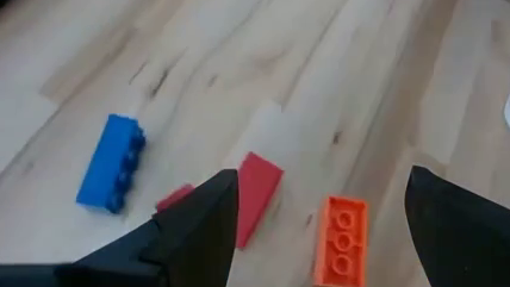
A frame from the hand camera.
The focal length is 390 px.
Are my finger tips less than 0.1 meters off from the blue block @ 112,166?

no

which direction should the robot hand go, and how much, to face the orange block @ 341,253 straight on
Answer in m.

right: 0.031 meters and down: 0.132 meters

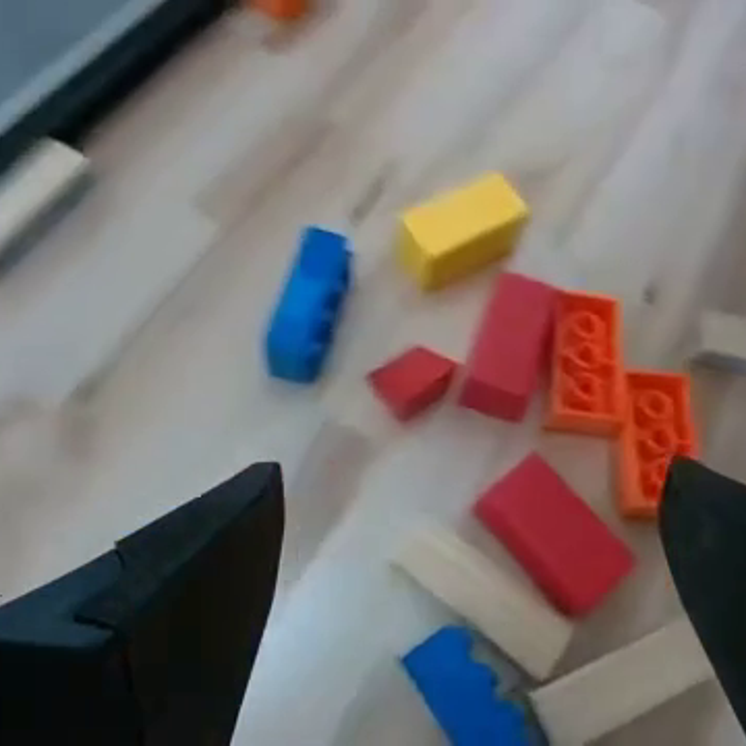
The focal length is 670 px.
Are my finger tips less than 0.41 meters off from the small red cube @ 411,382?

yes

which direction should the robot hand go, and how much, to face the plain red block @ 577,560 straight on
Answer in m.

right: 0.057 meters and down: 0.102 meters

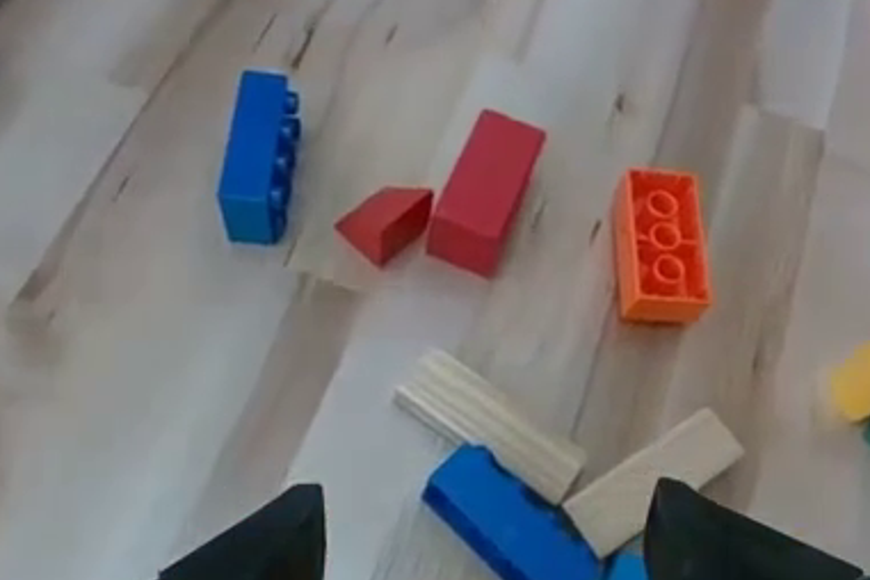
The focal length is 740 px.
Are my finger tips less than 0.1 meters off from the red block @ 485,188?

no

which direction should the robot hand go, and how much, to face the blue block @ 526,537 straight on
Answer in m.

right: 0.028 meters and down: 0.077 meters

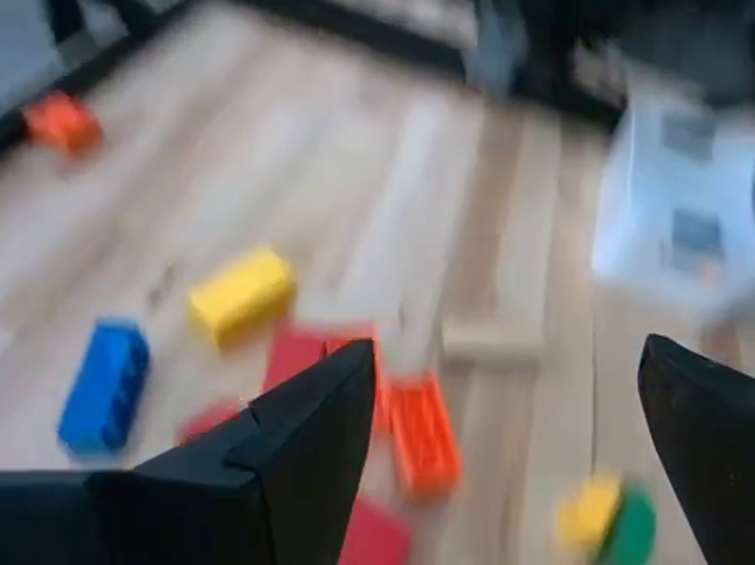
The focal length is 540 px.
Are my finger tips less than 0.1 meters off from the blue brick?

no

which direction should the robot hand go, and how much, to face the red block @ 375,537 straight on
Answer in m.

left: 0.050 meters and down: 0.155 meters

